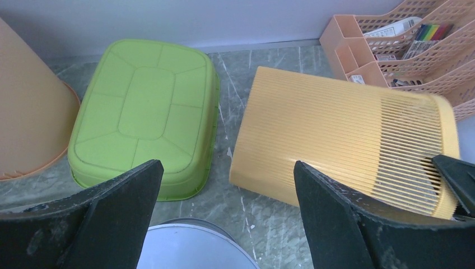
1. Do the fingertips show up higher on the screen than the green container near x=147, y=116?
no
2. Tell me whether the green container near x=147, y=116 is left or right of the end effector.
left
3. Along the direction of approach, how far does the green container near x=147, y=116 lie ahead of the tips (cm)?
24.0
